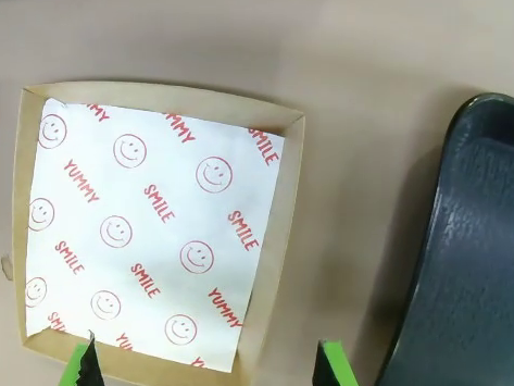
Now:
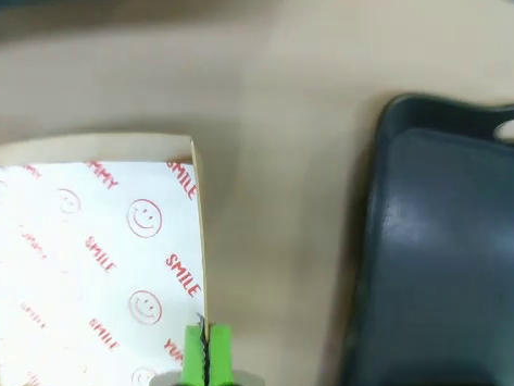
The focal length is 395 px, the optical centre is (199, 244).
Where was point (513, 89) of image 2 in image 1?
out of view
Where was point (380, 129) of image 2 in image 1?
[454, 136]
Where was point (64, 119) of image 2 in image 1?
[36, 83]
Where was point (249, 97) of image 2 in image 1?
[279, 70]
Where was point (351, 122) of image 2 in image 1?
[410, 119]
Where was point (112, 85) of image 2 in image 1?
[98, 42]
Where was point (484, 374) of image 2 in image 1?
out of view
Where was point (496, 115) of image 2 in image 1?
out of view
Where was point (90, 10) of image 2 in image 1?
out of view
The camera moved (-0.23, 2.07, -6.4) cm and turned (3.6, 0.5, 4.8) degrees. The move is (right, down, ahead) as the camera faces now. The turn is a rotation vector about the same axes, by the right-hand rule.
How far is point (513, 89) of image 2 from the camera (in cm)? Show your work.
Match in image 1: out of view, so can't triangulate
Depth by eye ≈ 20.8 cm
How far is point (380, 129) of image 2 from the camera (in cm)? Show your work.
Match in image 1: (454, 136)
Lens distortion: too large to triangulate
Depth by eye ≈ 20.7 cm
